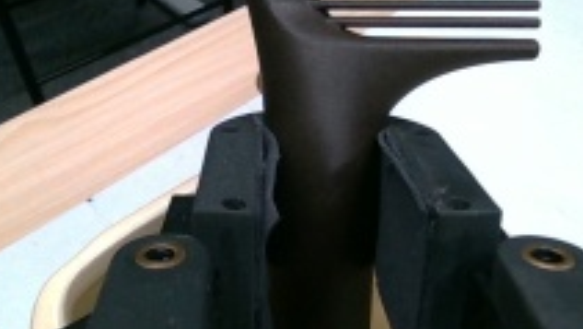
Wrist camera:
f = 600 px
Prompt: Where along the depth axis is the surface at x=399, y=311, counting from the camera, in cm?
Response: roughly 9.1 cm

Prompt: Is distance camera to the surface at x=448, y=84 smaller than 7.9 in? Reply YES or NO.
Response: NO

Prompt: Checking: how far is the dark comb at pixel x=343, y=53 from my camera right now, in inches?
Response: roughly 3.9 in

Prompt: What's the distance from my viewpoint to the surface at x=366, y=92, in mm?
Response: roughly 100 mm

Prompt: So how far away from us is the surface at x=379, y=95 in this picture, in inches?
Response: roughly 4.0 in

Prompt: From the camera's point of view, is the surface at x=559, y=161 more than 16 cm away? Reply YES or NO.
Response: YES

